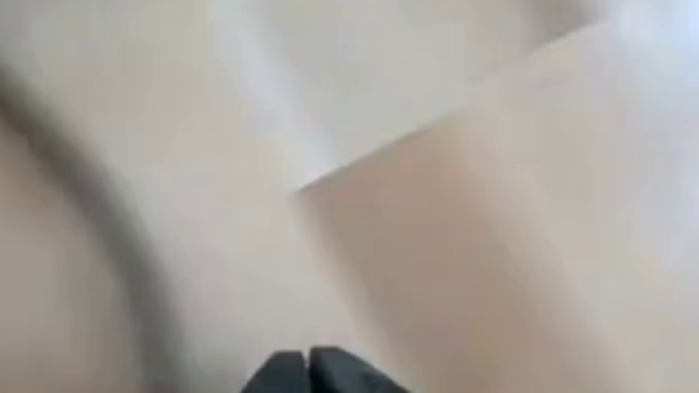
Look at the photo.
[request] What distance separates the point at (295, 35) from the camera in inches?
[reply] 5.7
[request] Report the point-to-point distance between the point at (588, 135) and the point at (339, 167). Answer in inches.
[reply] 2.3
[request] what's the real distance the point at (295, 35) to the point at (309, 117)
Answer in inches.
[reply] 0.7
